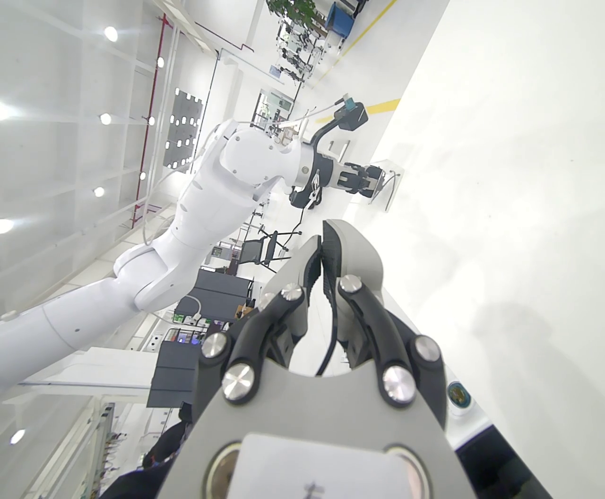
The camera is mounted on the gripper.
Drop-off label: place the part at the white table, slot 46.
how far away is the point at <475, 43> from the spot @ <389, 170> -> Taking depth into account, the spot @ <389, 170> and the point at <475, 43> are 228mm apart.
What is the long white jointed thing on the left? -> It is a robot arm.
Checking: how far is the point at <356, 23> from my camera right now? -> The camera is separated from the point at <356, 23> by 4097mm.
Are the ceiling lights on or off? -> The ceiling lights are on.
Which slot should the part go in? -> Slot 46
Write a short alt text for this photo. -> A wrist-camera view of a grey gripper beside a white robot arm and a white surface in a bright indoor workspace.
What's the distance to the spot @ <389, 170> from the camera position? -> The range from the camera to the spot @ <389, 170> is 444mm.
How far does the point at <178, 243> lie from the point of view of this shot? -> The camera sees the point at <178, 243> at a depth of 368mm.
